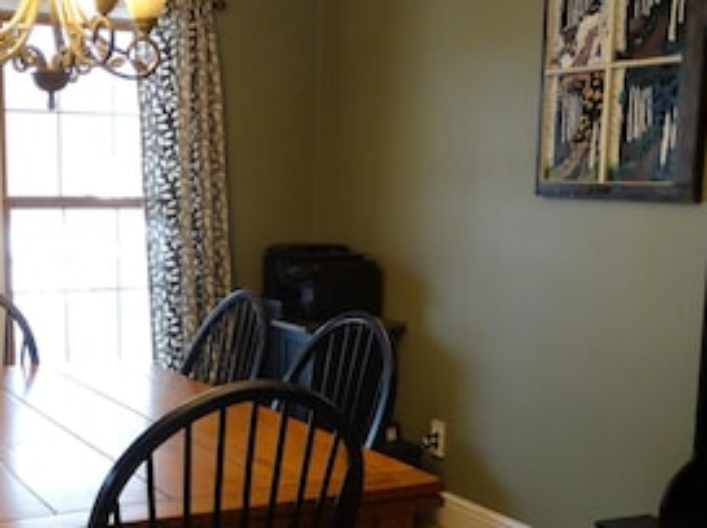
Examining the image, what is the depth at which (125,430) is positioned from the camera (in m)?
2.55

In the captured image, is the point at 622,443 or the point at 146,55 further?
the point at 146,55

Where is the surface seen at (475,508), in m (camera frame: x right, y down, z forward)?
(0.46, 0.92, 4.27)

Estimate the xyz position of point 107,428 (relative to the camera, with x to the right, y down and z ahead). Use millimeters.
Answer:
(-562, 375, 2576)

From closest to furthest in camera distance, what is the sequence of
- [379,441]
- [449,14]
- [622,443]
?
[379,441]
[622,443]
[449,14]

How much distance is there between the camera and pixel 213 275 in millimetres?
4818

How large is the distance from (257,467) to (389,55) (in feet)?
9.15

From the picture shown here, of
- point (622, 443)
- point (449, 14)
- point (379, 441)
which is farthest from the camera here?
point (449, 14)

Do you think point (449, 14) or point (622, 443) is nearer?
point (622, 443)

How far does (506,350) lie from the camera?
411 centimetres

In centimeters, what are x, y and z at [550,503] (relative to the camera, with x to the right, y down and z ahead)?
(68, 82, 392)

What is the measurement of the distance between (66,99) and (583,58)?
7.05 ft

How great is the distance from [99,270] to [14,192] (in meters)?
0.48

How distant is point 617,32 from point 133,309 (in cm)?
232

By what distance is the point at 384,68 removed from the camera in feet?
15.6

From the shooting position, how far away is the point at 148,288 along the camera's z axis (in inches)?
188

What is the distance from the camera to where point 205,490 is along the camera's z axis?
205cm

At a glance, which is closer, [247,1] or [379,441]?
[379,441]

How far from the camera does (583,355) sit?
3770 mm

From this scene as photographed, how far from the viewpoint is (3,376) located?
127 inches

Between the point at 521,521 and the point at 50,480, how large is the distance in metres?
2.30

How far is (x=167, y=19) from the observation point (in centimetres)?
473

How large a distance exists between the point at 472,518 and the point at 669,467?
40.2 inches
